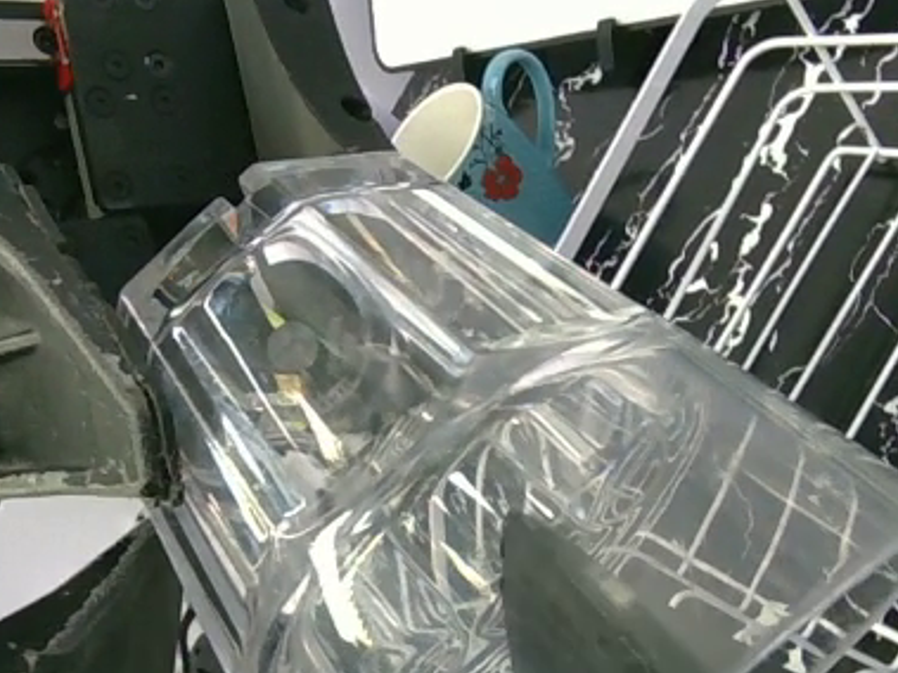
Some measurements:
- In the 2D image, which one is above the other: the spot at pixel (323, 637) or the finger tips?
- The finger tips.
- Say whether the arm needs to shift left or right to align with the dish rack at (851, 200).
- Right.
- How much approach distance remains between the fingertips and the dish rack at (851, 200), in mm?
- Approximately 269mm.
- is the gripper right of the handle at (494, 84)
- No.
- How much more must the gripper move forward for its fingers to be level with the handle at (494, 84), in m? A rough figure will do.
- Approximately 0.40m.
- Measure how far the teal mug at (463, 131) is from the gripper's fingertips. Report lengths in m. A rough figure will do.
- Approximately 0.42m.
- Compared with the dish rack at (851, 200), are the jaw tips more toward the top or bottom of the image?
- Bottom.
